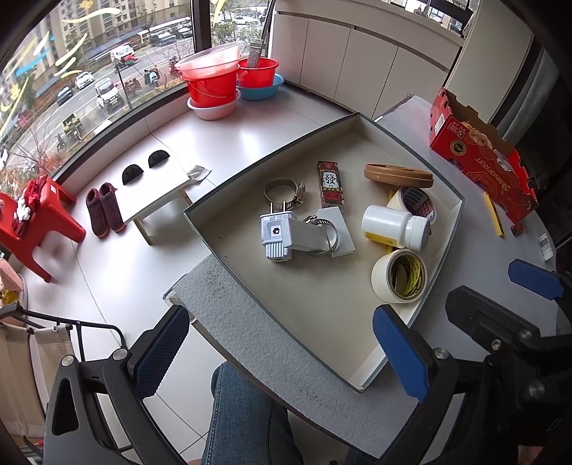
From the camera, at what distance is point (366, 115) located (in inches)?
44.51

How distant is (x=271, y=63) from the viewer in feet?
3.594

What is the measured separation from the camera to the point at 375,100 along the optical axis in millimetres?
1005

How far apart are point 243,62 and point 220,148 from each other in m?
0.735

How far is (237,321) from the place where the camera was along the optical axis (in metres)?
0.176

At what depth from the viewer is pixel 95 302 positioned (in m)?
0.642

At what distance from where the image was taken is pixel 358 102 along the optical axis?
109.5cm

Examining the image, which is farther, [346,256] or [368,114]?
[368,114]

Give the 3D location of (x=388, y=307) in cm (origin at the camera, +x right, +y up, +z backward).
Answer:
(5.4, -3.1, -9.8)

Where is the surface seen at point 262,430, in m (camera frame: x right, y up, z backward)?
(-0.026, -0.262, -0.227)

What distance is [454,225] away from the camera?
207 millimetres

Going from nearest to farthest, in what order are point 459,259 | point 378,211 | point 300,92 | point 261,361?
point 261,361
point 378,211
point 459,259
point 300,92

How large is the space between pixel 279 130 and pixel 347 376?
120.4cm

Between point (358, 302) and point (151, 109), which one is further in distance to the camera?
point (151, 109)

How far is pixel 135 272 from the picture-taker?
0.715 m

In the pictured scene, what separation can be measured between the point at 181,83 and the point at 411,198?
151.4 cm

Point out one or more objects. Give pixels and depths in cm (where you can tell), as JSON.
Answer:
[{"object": "mahjong-print box", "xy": [331, 182], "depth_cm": 23.1}, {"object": "brown disc", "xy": [397, 175], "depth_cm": 18.8}, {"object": "grey plug adapter", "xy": [272, 238], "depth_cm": 19.0}, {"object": "hose clamp", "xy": [327, 234], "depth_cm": 19.9}, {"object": "white bottle", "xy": [393, 227], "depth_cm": 17.4}, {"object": "tray", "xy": [229, 265]}]

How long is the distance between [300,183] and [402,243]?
120mm
